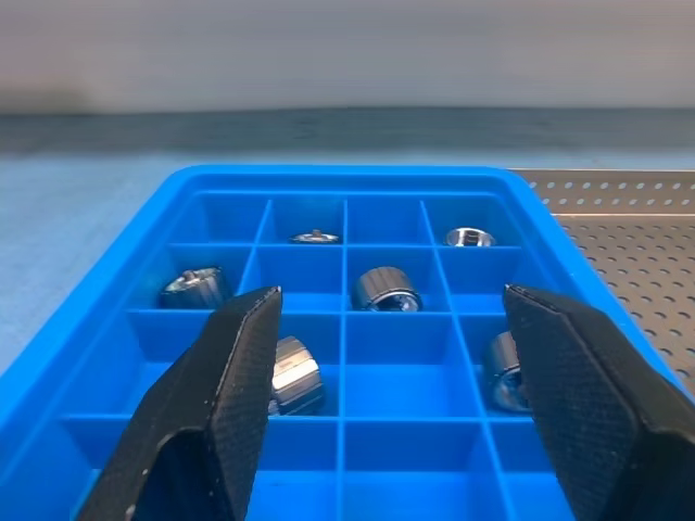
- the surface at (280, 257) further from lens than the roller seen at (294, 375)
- yep
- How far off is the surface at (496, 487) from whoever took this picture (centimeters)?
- Around 13.5 centimeters.
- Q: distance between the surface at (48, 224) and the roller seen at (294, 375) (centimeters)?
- About 29.2 centimeters.
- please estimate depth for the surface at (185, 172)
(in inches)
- Its depth is about 11.1 inches.
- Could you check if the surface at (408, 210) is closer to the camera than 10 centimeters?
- nope
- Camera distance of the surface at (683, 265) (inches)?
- Estimated at 11.6 inches.
